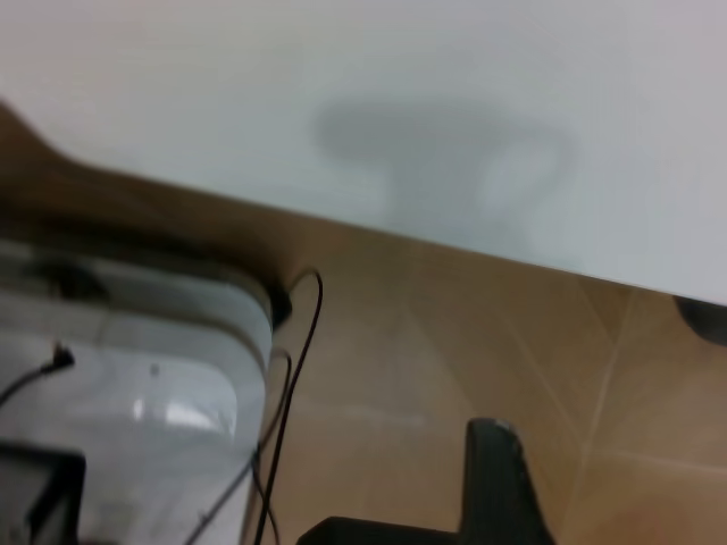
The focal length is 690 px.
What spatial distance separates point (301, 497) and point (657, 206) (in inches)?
16.21

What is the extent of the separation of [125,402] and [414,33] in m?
0.329

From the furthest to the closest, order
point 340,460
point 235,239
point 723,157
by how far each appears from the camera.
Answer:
point 340,460 → point 235,239 → point 723,157

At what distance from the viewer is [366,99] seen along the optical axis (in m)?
0.363

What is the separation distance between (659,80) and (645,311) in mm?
308

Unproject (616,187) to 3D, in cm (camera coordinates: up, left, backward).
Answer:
(5.1, -14.5, -38.9)

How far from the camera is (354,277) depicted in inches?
23.53

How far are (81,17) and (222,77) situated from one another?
7.2cm

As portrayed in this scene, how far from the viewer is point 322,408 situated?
623 millimetres

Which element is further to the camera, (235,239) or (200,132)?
(235,239)

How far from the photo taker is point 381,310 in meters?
0.607

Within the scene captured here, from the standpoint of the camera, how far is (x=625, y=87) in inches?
14.78

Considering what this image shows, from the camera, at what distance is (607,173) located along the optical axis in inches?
15.21

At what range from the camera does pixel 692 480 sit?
2.227 feet

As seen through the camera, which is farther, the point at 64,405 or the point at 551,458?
the point at 551,458

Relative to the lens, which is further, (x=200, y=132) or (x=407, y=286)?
(x=407, y=286)

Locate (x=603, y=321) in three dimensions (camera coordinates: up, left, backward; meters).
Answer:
(-0.040, -0.224, -0.632)

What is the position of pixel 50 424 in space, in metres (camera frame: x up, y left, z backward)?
(-0.106, 0.222, -0.505)

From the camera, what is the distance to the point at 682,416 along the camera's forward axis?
0.662 metres

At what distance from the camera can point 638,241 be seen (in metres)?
0.398

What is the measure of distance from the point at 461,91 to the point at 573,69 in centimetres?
6.1

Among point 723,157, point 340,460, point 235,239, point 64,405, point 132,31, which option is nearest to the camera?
point 132,31

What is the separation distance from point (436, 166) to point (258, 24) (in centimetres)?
11.7
